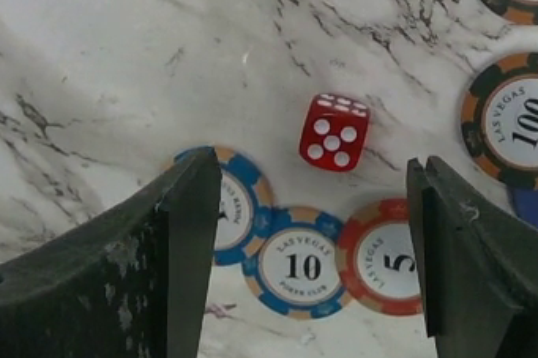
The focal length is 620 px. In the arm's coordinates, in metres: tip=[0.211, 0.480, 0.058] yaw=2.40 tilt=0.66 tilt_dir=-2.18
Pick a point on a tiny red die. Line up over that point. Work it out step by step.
Tiny red die: at (336, 125)
Going straight down, the gripper lands at: (328, 139)
Offset right in the picture: about 0.002 m
Offset up in the picture: about 0.004 m
Picture right, in the arm's axes = (cos(yaw), sin(yaw)) = (cos(2.40), sin(2.40)) = (-0.737, 0.675)
Picture up, in the arm's axes = (-sin(yaw), cos(yaw)) = (-0.675, -0.737)
Move = offset right * picture right + offset up * picture up = 0.002 * (-0.737, 0.675) + 0.004 * (-0.675, -0.737) = (-0.004, -0.002) m
Goal = tip + move = (0.211, 0.480) + (-0.004, -0.002) = (0.207, 0.478) m
Length of the move = sqrt((-0.004)^2 + (-0.002)^2) = 0.004 m
Lined up to begin with (within 0.02 m)? 0.004 < 0.02, so yes
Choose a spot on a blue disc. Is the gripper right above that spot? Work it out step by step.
Blue disc: at (294, 278)
Going straight down, the gripper lands at: (328, 139)
Offset right in the picture: about -0.015 m
Offset up in the picture: about -0.053 m
Picture right, in the arm's axes = (cos(yaw), sin(yaw)) = (cos(2.40), sin(2.40)) = (-0.737, 0.675)
Picture up, in the arm's axes = (-sin(yaw), cos(yaw)) = (-0.675, -0.737)
Move = offset right * picture right + offset up * picture up = -0.015 * (-0.737, 0.675) + (-0.053) * (-0.675, -0.737) = (0.047, 0.029) m
Goal = tip + move = (0.211, 0.480) + (0.047, 0.029) = (0.258, 0.509) m
Length of the move = sqrt(0.047^2 + 0.029^2) = 0.055 m
Lined up (within 0.02 m)? 0.055 >= 0.02, so no
